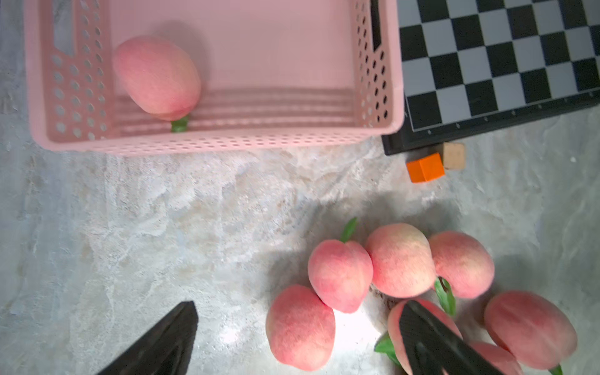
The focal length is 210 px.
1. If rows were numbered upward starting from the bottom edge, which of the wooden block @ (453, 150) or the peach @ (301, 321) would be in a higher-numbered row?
the wooden block
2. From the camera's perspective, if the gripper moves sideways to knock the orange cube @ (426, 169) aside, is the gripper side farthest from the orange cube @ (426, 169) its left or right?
left
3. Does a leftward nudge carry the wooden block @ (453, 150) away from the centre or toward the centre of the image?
toward the centre
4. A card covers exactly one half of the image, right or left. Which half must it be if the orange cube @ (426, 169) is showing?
left
